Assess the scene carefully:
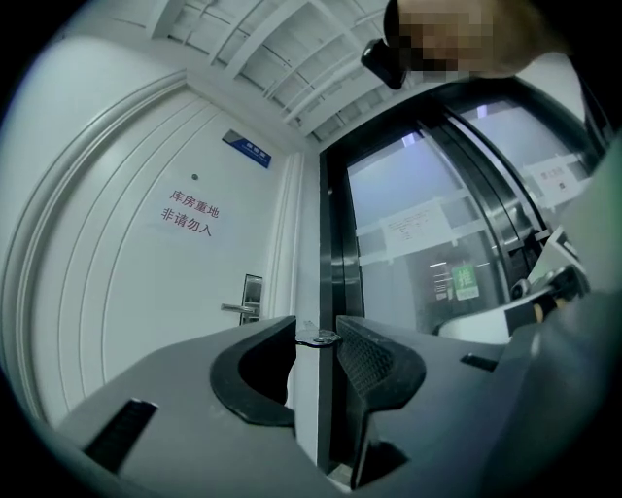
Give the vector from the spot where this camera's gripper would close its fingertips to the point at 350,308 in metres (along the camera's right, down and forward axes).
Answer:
(0.192, 0.269, 0.620)

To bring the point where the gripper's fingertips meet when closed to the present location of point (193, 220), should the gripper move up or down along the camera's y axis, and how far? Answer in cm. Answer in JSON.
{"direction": "up", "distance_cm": 15.0}

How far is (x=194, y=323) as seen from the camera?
0.347 metres

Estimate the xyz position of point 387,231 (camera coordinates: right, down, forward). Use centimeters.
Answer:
(40.7, -9.3, 74.5)

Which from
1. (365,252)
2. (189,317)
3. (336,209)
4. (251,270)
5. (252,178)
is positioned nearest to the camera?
(189,317)

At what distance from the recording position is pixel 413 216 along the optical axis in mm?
669

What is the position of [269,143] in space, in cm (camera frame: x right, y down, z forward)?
(-27.3, -66.9, 80.2)

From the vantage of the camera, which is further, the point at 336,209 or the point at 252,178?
the point at 336,209

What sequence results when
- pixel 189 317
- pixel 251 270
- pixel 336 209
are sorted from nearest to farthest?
pixel 189 317 → pixel 251 270 → pixel 336 209

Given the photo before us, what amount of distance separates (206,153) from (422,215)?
1060 mm

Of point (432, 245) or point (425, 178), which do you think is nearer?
point (432, 245)

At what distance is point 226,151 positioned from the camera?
0.569 meters

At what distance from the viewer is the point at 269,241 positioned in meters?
0.642

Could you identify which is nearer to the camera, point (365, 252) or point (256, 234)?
point (256, 234)

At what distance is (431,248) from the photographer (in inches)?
22.43

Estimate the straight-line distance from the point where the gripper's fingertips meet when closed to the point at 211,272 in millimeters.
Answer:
474

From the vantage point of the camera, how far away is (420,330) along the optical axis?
1.610 feet

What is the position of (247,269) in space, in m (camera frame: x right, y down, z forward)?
(-0.250, 0.084, 0.533)

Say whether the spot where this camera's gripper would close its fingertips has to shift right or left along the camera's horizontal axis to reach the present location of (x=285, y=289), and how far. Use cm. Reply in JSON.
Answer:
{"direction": "left", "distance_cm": 12.0}

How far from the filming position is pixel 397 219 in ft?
2.373

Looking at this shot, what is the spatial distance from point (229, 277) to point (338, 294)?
1.738 ft

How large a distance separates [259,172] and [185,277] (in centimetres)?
60.4

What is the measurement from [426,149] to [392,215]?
0.552 m

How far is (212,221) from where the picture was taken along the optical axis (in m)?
0.473

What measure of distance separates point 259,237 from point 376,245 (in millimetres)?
596

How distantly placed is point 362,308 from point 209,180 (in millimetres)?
907

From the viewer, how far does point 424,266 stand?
1.865 feet
